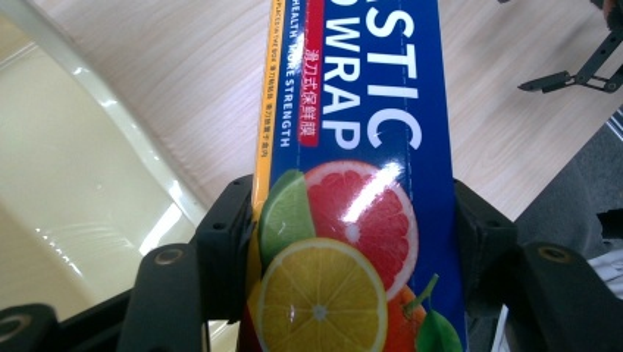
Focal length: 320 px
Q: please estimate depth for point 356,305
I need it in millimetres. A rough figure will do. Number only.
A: 75
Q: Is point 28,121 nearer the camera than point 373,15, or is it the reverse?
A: point 373,15
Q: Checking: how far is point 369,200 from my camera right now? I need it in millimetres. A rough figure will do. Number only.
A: 83
